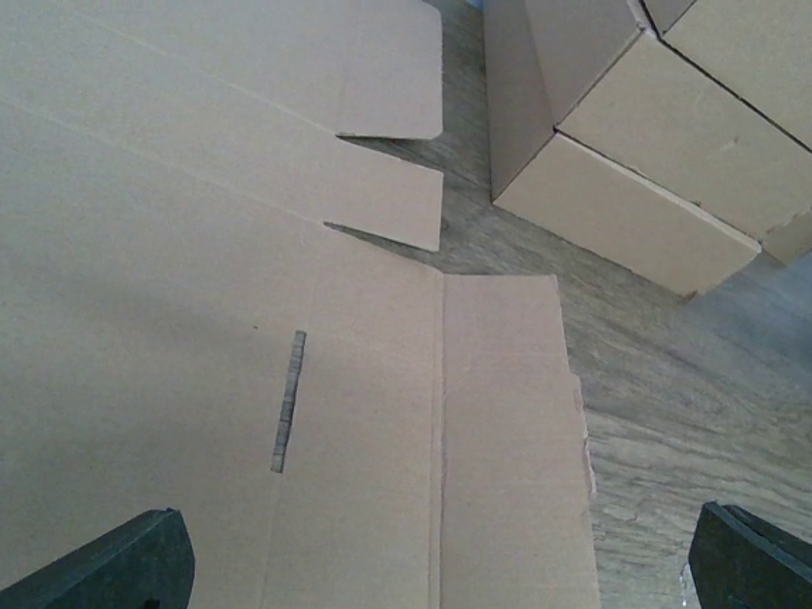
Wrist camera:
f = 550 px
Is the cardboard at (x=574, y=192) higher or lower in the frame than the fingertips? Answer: Higher.
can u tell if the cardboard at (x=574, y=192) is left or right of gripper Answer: Right.
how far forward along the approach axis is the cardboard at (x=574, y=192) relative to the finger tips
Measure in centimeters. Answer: Around 26.4 cm.
